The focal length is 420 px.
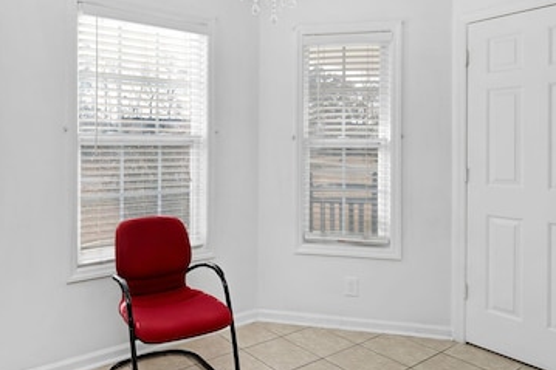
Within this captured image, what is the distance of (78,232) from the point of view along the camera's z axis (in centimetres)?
237

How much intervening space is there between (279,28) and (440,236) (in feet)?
6.21

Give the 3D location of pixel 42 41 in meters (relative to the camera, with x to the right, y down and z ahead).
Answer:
(-1.31, -0.80, 2.09)

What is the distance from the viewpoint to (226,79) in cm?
304

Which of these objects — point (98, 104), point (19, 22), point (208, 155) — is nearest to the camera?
point (19, 22)

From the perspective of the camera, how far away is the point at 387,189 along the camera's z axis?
3.34m

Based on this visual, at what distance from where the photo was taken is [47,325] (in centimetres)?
229

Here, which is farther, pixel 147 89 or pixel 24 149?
pixel 147 89

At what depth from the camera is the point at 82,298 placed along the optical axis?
2.43 m

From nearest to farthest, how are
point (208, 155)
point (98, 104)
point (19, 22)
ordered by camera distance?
point (19, 22) → point (98, 104) → point (208, 155)

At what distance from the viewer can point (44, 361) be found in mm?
2300

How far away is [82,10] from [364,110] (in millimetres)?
2099

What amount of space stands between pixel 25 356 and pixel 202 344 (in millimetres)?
1124

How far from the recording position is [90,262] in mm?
2443

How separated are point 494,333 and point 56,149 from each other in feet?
9.94

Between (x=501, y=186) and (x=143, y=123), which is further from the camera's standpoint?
(x=501, y=186)

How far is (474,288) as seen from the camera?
3.31m

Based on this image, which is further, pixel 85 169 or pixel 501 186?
pixel 501 186

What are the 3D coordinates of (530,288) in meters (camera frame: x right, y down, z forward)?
(1.49, 0.61, 3.08)

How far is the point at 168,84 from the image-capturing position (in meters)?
2.70

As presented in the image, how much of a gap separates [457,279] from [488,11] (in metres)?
1.82

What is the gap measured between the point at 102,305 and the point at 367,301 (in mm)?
1906

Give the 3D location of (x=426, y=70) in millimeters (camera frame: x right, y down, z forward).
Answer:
(1012, -835, 3230)
